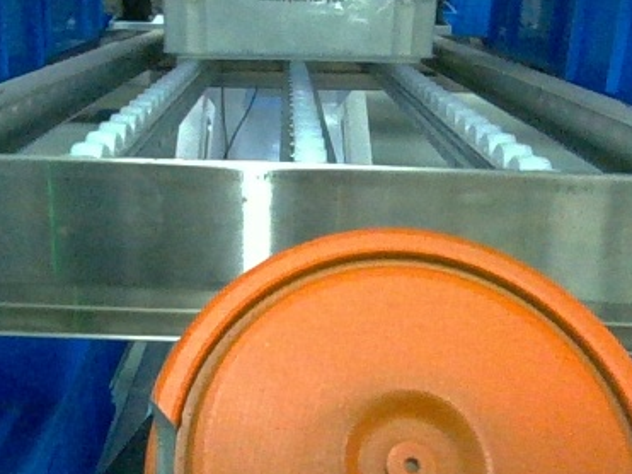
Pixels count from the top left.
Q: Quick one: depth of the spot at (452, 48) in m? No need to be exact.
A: 0.98 metres
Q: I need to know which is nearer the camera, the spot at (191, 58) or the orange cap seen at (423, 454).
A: The orange cap seen at (423, 454)
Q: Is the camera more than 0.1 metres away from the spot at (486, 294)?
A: Nope
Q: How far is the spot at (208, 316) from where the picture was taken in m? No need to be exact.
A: 0.07 metres
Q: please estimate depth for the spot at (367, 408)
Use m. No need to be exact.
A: 0.06 metres
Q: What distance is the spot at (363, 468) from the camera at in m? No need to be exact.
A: 0.06 metres
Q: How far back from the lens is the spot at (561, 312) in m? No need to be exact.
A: 0.07 metres
